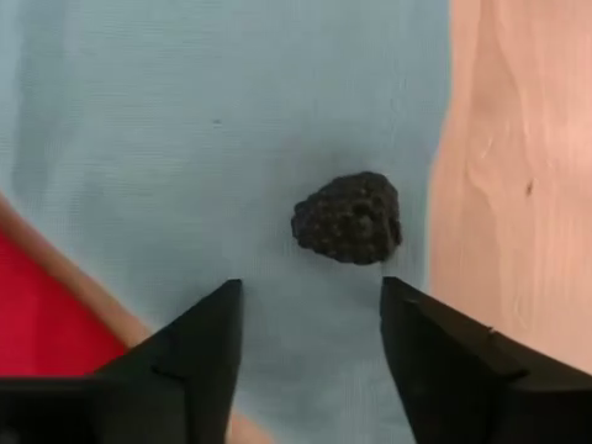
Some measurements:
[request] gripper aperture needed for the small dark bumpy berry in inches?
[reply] About 1.0 in across.
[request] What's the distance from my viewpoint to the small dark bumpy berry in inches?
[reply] I'd say 3.6 in.
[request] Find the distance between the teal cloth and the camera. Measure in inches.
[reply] I'd say 4.0 in.
